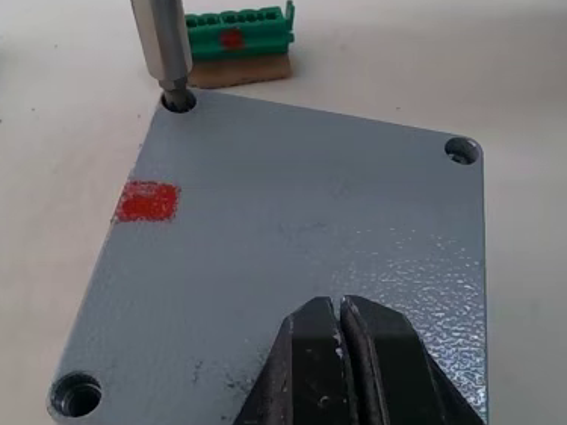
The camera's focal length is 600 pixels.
How far into the scene is the spot at pixel (64, 271), counting from the camera, in mm? No need to be exact. Number only. 166
How far into the scene is the spot at pixel (12, 156), counting from the camera, in mm? No need to be exact. Number only. 189
How far into the scene is the lid at (298, 239), counting from the camera, in mm? No need to be exact. Number only. 115
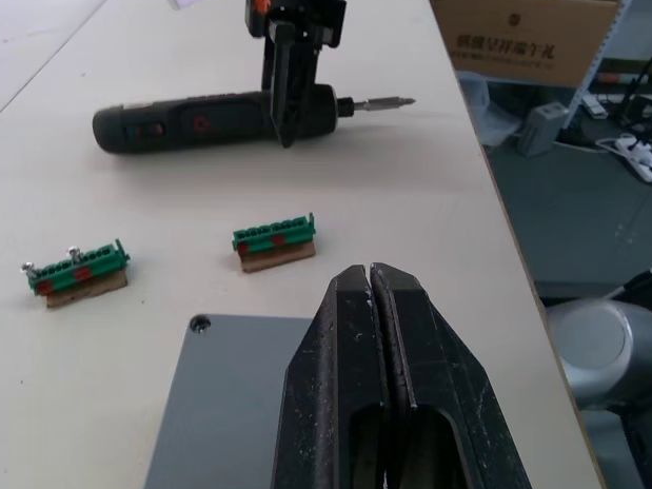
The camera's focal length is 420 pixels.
How far into the scene is the spot at pixel (116, 152), counting from the camera, in mm? No need to be exact. Number only. 292
How far into the scene is the spot at pixel (205, 284), counting from the camera, in mm? No need to be exact. Number only. 233
How far into the scene is the lid at (239, 409), counting from the camera, in mm? No need to be exact. Number only. 135
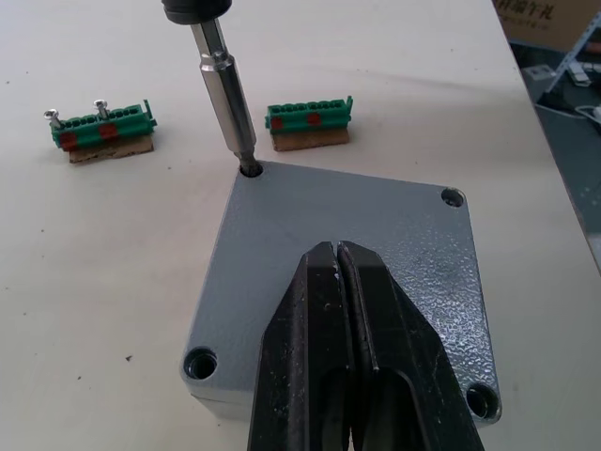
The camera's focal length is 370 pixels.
How far into the scene is the lid at (347, 234), counting from the camera, in mm? No need to be exact. Number only. 109
How far into the scene is the spot at pixel (66, 118), counting from the camera, in mm? No need to be exact. Number only. 207
How far into the scene is the spot at pixel (449, 225), counting from the camera, in mm? No need to be exact. Number only. 115
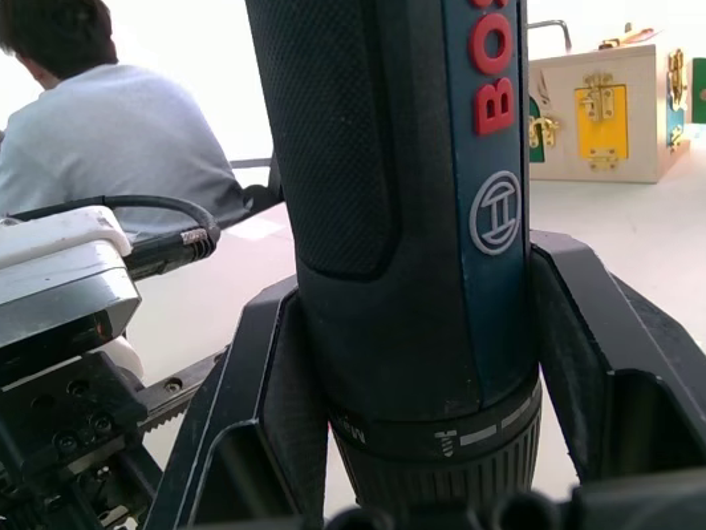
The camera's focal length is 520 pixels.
How far into the scene is the electric screwdriver at (396, 179), counting from the camera, in mm? No need to be exact. Number only. 63
How far into the scene is the spot at pixel (45, 3), counting from the camera, in mm? No need to be exact. Number only. 919
How far into the scene is the spot at pixel (356, 169), counting from the camera, in mm? No need to be exact. Number only. 64
